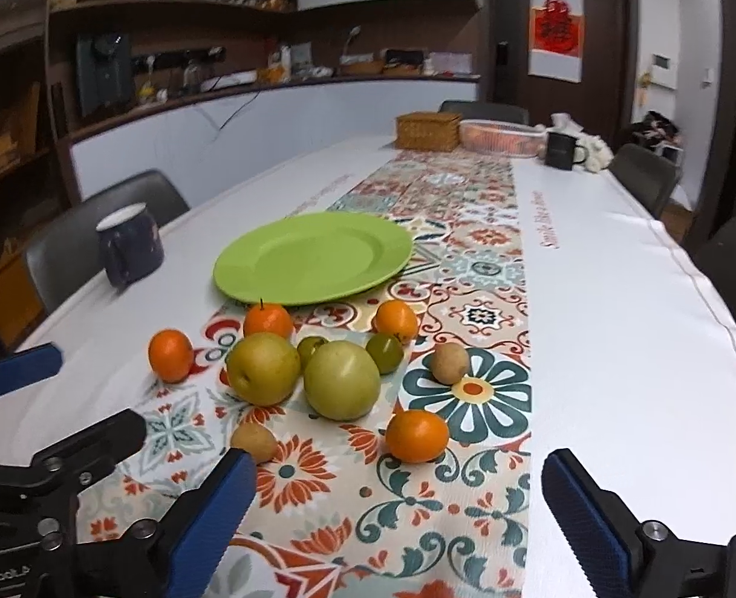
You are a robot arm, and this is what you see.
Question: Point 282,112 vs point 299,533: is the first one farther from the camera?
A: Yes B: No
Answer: A: Yes

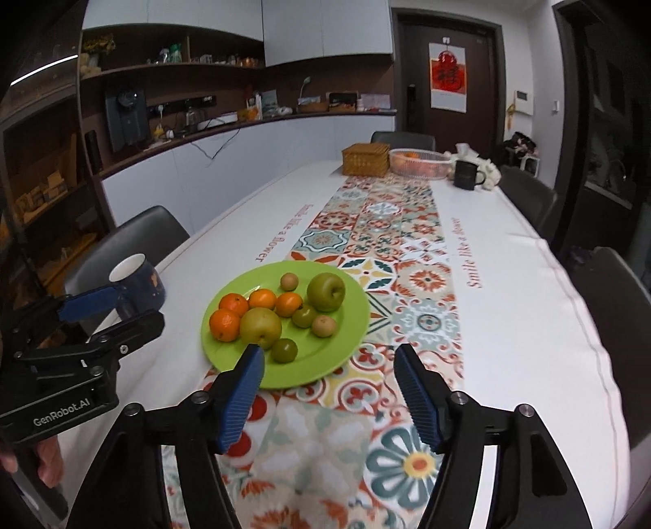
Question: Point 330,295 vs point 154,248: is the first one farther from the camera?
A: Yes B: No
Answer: B: No

